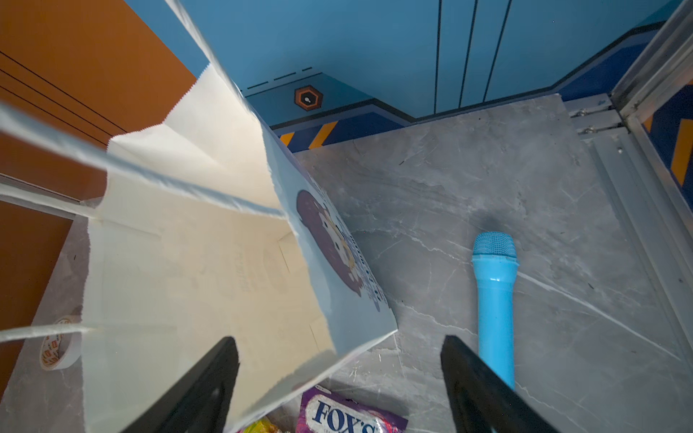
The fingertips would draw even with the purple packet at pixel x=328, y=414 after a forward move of 9.7 centimeters.
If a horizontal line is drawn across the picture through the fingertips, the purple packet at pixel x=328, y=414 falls below it.
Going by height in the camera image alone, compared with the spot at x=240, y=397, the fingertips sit higher.
